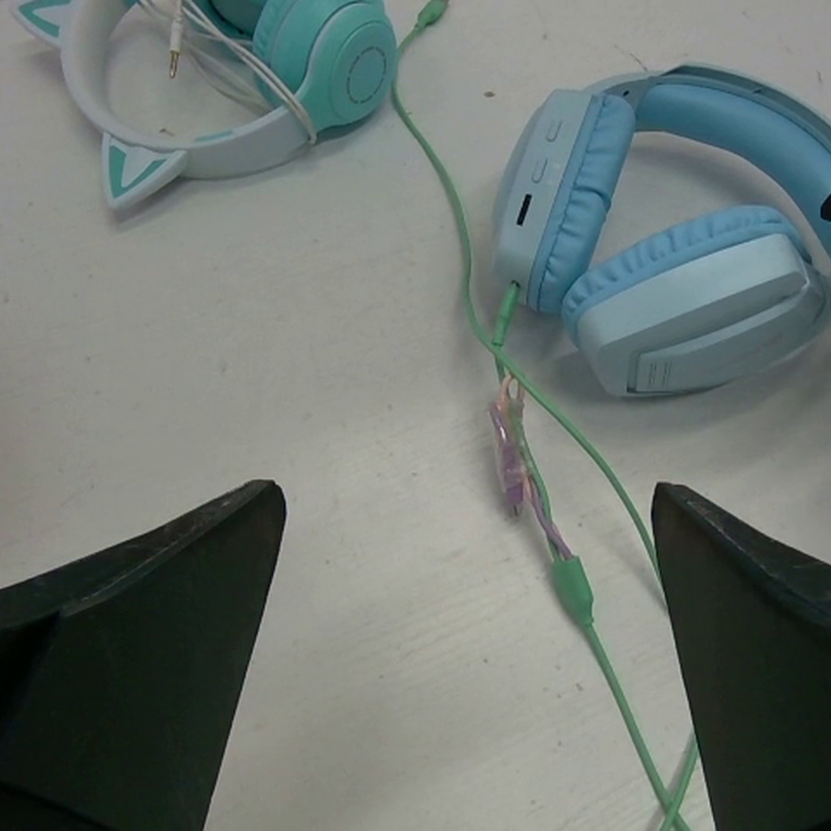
If the padded cup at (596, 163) were pushed a little toward the left edge of the frame, would it get farther from the centre?
no
If I poke the headphones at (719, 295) on its right side, will it slide toward the centre of the photo?
yes
